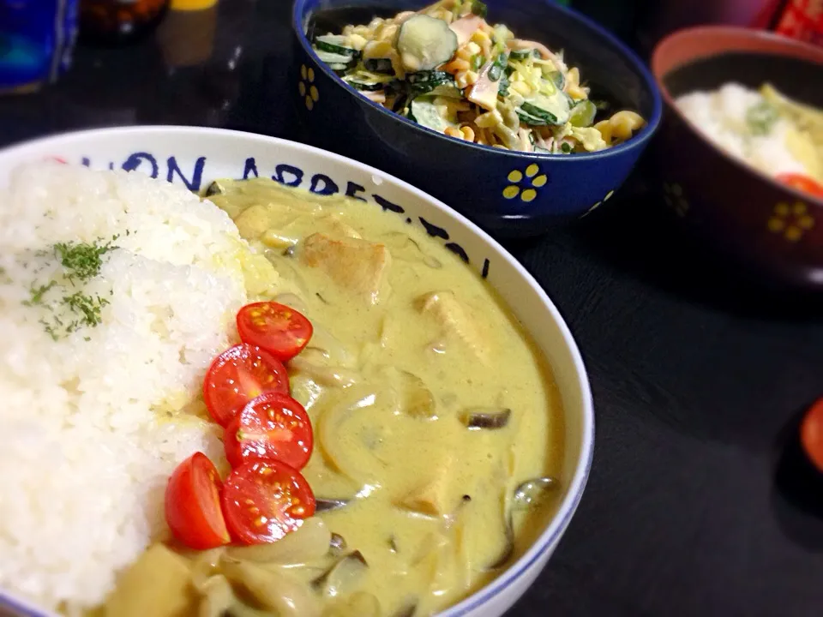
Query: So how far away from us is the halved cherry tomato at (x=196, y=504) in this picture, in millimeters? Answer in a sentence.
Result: The z-distance from the camera to the halved cherry tomato at (x=196, y=504) is 308 mm.
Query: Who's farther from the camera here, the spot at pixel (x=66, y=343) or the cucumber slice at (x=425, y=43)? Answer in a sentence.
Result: Ranking the spot at pixel (x=66, y=343) and the cucumber slice at (x=425, y=43) by depth, the farther comes out as the cucumber slice at (x=425, y=43).
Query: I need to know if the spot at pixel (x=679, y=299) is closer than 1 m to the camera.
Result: Yes
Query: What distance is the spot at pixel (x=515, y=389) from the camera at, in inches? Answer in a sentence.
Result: The estimated depth of the spot at pixel (x=515, y=389) from the camera is 14.5 in.
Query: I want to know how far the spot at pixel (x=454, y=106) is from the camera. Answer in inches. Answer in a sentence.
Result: Along the camera's viewing axis, the spot at pixel (x=454, y=106) is 17.0 in out.
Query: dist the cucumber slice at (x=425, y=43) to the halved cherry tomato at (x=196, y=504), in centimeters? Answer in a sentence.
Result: The distance from the cucumber slice at (x=425, y=43) to the halved cherry tomato at (x=196, y=504) is 21.0 cm.
